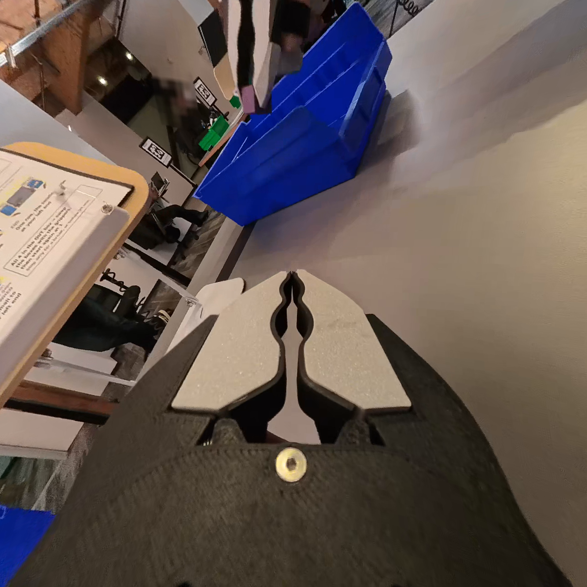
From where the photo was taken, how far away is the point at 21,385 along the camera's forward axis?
1821mm

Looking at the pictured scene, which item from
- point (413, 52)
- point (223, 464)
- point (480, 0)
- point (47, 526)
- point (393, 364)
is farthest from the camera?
point (413, 52)

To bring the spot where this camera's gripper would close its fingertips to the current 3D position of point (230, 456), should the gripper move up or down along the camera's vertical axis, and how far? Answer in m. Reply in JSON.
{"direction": "down", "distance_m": 0.044}

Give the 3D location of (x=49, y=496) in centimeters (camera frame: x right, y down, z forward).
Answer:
(-258.0, 215.1, 260.3)

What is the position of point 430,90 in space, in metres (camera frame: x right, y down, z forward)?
(0.157, -0.232, 0.281)

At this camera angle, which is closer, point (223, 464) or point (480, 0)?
point (223, 464)

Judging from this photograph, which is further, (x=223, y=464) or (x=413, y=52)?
(x=413, y=52)

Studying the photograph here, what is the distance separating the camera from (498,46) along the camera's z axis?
9.50 inches

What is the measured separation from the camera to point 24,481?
3606 millimetres

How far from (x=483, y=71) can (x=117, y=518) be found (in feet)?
1.256

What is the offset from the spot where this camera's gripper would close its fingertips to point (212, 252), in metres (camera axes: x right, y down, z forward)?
(-0.181, -0.080, 0.403)

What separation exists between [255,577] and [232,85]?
2.932 m

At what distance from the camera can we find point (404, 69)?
13.89 inches

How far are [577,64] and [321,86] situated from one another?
32.1cm

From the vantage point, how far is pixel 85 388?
3.098m

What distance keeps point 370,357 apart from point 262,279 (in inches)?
10.33

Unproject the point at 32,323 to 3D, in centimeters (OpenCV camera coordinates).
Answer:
(-24.0, 2.7, 22.7)

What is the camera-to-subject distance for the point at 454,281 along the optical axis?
157mm

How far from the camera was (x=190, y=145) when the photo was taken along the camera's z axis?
2.626m

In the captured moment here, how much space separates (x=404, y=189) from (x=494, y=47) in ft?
0.570

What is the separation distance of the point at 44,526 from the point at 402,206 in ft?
1.591

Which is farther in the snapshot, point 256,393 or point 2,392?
point 2,392

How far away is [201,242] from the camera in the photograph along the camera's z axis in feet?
12.240

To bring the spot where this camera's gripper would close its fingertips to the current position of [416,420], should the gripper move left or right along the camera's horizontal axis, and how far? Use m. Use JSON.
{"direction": "right", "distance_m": 0.030}

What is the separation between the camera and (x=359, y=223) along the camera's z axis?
0.819ft

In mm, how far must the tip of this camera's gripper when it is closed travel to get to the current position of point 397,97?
341

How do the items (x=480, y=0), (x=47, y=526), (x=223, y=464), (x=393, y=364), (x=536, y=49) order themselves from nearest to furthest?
(x=223, y=464) → (x=393, y=364) → (x=536, y=49) → (x=47, y=526) → (x=480, y=0)
